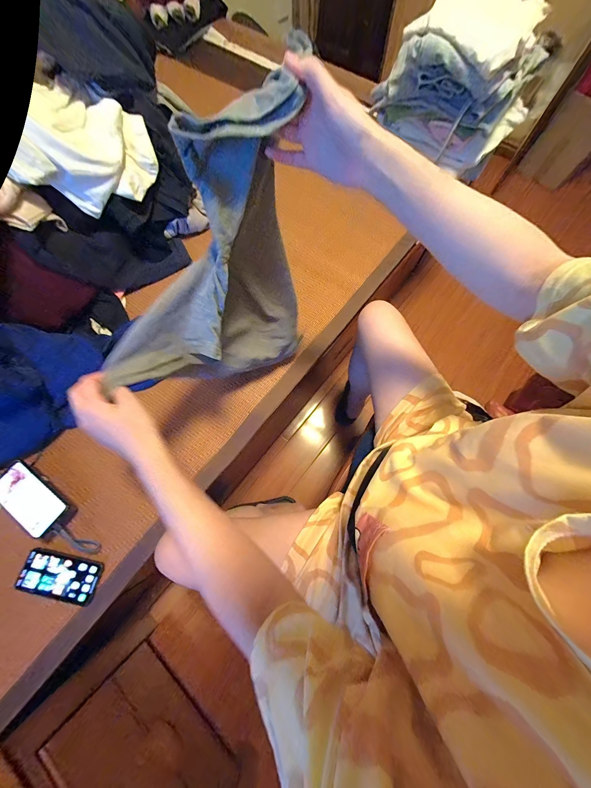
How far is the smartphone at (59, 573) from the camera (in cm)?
51.4
